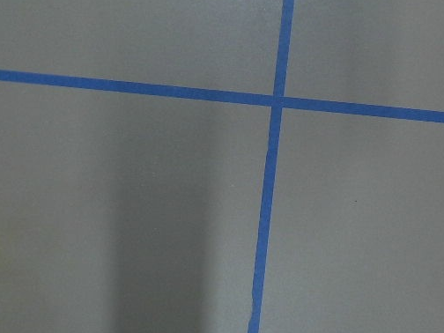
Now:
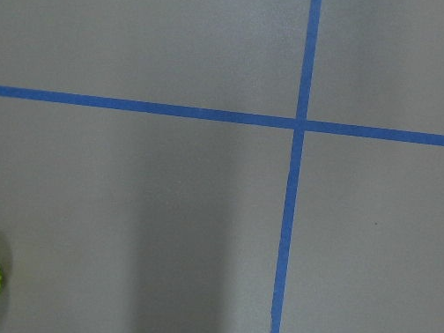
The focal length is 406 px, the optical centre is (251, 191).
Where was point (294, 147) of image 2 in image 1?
[272, 125]
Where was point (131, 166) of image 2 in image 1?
[105, 148]
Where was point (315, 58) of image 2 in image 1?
[292, 32]
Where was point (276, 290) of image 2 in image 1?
[256, 271]
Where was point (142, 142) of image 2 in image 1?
[115, 122]
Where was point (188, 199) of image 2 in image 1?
[165, 180]
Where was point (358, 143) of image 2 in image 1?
[337, 119]
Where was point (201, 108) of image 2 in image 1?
[175, 86]
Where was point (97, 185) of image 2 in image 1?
[70, 168]
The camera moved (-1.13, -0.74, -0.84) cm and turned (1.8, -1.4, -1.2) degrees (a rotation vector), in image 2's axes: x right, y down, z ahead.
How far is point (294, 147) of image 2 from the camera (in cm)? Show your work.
Same point in image 1: (272, 125)
Lens distortion: small
Without the rotation = (272, 125) rotated by (-1.8, 1.4, 1.2) degrees = (283, 138)
Parallax in x = 283 - 294 = -11 px
Pixels from centre = 283 - 251 = 32 px
Depth = (focal length · move right - pixels from centre · move ahead) / parallax = (406 · (-1.13) - 32 · (-0.84)) / (-11) = (-458.78 - (-26.88)) / (-11) = -431.9 / (-11) = 39.3 cm
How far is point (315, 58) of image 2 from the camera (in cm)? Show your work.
Same point in image 1: (292, 32)
Lens distortion: small
Without the rotation = (292, 32) rotated by (-1.8, 1.4, 1.2) degrees = (305, 47)
Parallax in y = 47 - 58 = -11 px
Pixels from centre = 47 - 191 = -144 px
Depth = (focal length · move down - pixels from centre · move ahead) / parallax = (406 · (-0.74) - (-144) · (-0.84)) / (-11) = (-300.44 - 120.96) / (-11) = -421.4 / (-11) = 38.3 cm
